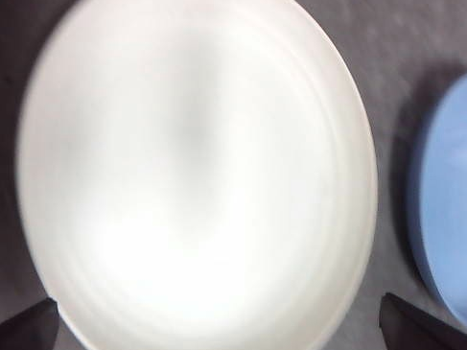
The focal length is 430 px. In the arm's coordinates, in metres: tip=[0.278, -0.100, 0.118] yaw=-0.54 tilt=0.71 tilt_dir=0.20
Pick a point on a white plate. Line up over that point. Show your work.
White plate: at (195, 183)
Going straight down, the gripper lands at: (112, 284)
Gap right in the image ≈ 0.043 m
Gap up in the image ≈ 0.050 m
Image right, in the arm's axes = (cos(yaw), sin(yaw)) = (cos(-0.54), sin(-0.54)) = (0.858, -0.514)
Image up, in the arm's axes = (-sin(yaw), cos(yaw)) = (0.514, 0.858)
Move = gap right * image right + gap up * image up = 0.043 * (0.858, -0.514) + 0.050 * (0.514, 0.858) = (0.063, 0.021) m
Target = tip + move = (0.278, -0.100) + (0.063, 0.021) = (0.341, -0.079) m
Distance to move = sqrt(0.063^2 + 0.021^2) = 0.066 m
Lined up before the move (within 0.02 m)? 0.066 >= 0.02, so no
